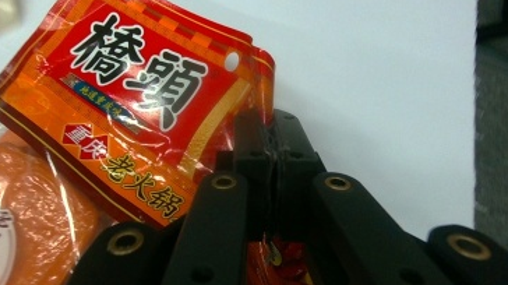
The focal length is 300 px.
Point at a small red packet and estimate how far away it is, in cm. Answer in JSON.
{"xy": [127, 83], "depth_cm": 11.9}
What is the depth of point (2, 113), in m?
0.116
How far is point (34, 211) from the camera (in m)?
0.110
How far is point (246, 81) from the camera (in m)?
0.118
